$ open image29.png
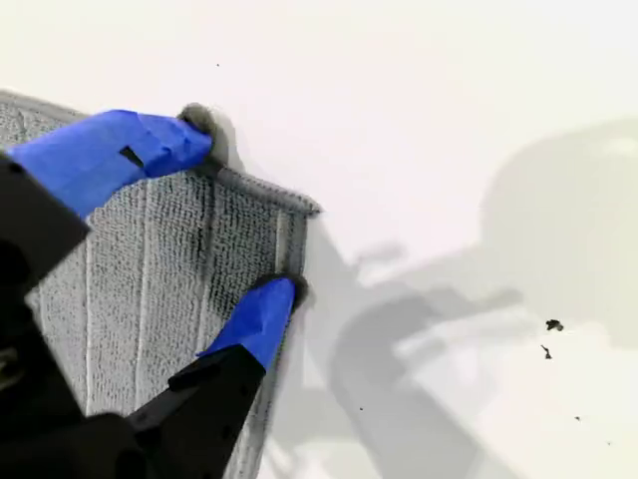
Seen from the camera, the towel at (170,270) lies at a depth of 17.7 cm.
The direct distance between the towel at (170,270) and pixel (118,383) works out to 7.0 cm.
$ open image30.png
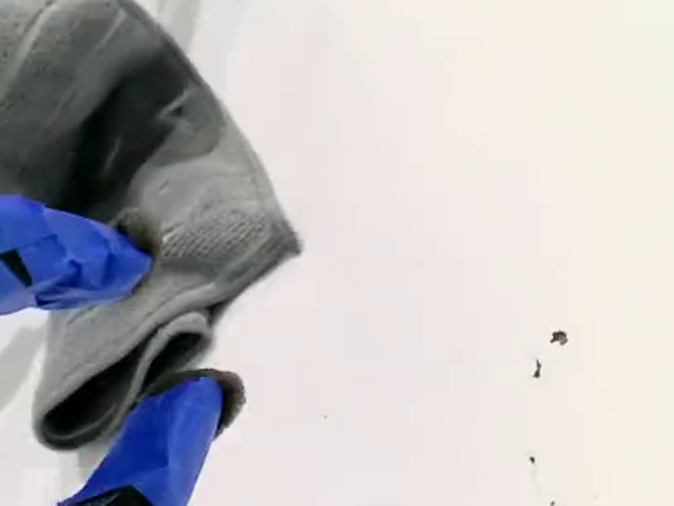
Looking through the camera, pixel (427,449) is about 17.9 cm away.
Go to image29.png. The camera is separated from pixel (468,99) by 11.9 cm.
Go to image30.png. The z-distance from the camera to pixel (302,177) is 28.8 cm.
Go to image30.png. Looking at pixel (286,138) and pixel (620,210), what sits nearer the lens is pixel (620,210).
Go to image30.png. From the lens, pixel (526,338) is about 18.0 cm away.
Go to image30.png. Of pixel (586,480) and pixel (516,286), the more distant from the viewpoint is pixel (516,286).
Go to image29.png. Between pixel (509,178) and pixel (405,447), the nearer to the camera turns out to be pixel (509,178).
